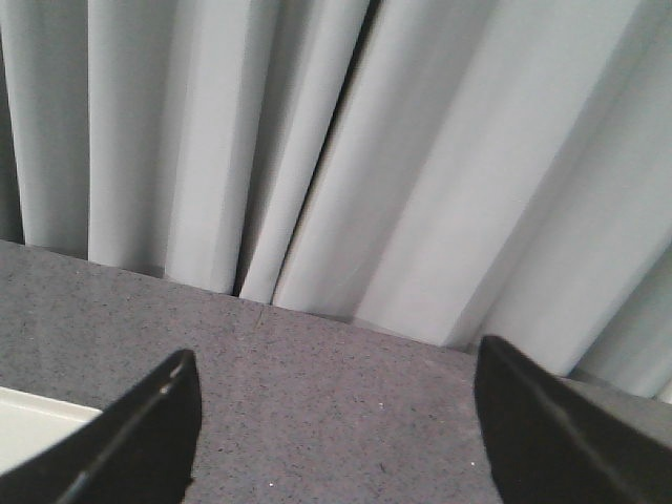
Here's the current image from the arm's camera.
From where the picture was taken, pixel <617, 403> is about 27.1 inches away.
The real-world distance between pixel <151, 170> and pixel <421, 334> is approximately 16.1 inches.
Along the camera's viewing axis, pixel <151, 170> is 24.5 inches out.
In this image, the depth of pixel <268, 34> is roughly 19.6 inches.
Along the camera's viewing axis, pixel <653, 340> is 27.1 inches out.
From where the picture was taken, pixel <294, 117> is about 21.1 inches away.
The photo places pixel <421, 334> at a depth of 27.8 inches.
